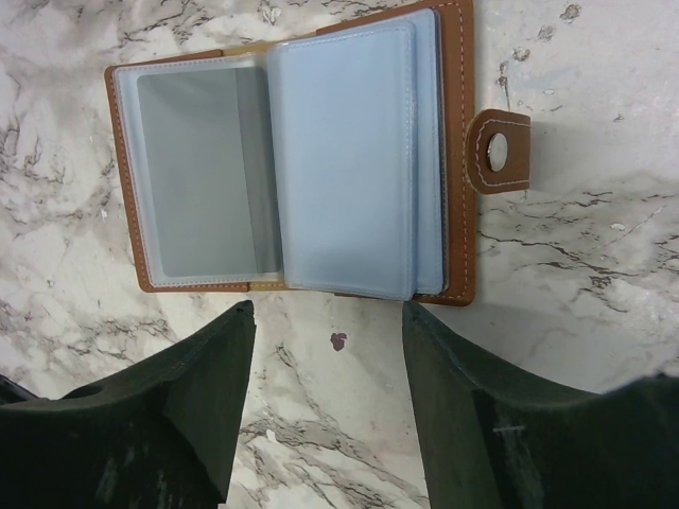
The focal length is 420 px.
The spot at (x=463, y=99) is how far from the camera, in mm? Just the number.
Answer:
136
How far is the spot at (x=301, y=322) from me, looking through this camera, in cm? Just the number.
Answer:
19.5
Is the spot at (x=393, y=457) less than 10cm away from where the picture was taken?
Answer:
no
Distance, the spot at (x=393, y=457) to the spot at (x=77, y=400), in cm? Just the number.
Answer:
15.0
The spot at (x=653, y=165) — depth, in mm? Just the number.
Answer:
119
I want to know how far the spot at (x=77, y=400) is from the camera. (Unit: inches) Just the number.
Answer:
2.7
